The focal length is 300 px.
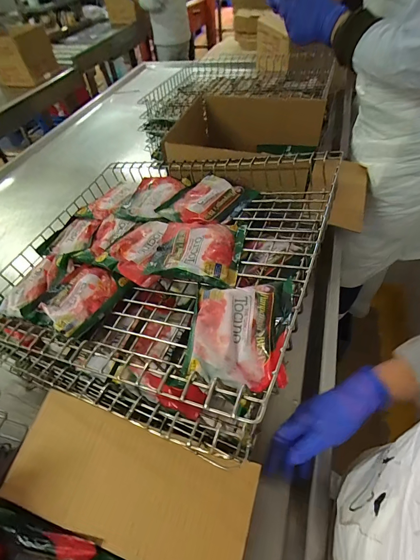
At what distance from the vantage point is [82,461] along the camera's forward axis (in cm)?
36.9

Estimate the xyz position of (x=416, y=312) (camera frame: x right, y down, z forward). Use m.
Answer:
(0.915, 0.145, 1.347)

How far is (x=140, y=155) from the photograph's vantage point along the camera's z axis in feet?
3.46

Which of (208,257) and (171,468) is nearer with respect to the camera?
(171,468)

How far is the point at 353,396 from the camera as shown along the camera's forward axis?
367 millimetres

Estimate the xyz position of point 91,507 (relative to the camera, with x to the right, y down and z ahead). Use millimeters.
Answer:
(-135, 259, 347)

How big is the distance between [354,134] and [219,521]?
0.95m

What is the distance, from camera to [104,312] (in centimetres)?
45.7

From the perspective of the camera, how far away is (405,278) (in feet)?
4.56

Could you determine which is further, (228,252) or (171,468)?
(228,252)

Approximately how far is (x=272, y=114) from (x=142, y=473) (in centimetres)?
79.3

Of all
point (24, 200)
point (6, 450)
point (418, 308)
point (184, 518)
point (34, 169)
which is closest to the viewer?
point (184, 518)

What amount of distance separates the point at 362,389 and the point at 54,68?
2331mm

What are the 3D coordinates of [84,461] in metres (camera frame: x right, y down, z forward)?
(-0.153, 0.220, 0.369)

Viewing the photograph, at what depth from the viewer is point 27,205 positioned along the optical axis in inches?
38.16

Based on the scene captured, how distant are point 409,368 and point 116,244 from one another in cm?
44.7

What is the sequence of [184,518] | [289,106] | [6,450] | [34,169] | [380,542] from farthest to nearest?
1. [34,169]
2. [289,106]
3. [6,450]
4. [184,518]
5. [380,542]

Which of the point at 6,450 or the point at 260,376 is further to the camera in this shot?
the point at 6,450

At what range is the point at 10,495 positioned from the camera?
36.6 centimetres

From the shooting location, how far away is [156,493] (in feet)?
1.12

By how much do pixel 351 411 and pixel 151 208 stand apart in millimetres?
453

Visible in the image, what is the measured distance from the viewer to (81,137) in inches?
48.26

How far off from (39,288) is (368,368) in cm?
51.4
